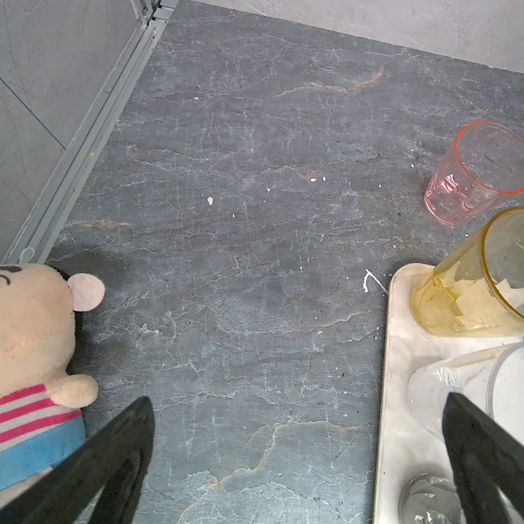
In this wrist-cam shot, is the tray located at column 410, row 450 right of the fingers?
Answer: Yes.
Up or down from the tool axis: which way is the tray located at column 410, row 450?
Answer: Down.
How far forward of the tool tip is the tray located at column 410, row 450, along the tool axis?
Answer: Approximately 10.4 cm.
